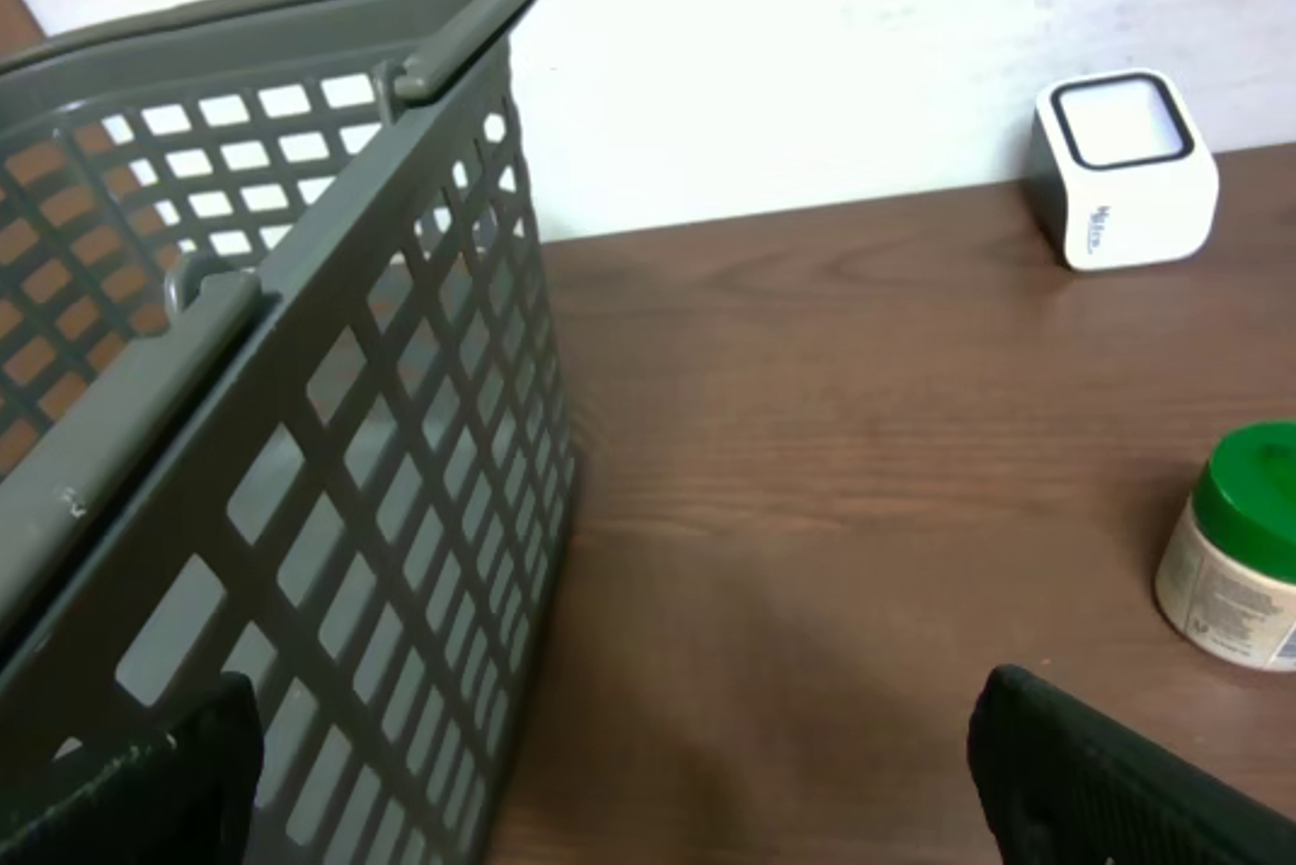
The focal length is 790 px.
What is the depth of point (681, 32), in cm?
57.3
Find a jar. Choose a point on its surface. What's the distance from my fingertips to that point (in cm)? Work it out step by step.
Where the fingertips would meet: at (604, 707), depth: about 9.5 cm
Jar: at (1272, 560), depth: about 28.2 cm
Ahead = object depth - fingertip depth = 28.2 - 9.5 = 18.7 cm
Right of the fingertips: about 24.0 cm
Down from the fingertips: about 1.4 cm
Total distance = sqrt(ahead^2 + right^2 + down^2) = sqrt(18.7^2 + 24.0^2 + 1.4^2) = 30.5 cm
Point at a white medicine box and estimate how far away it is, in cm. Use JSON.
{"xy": [1122, 165], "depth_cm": 48.6}
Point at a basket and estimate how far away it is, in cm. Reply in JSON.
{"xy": [202, 425], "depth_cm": 12.4}
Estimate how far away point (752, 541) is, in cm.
41.9
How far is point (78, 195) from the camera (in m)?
0.40
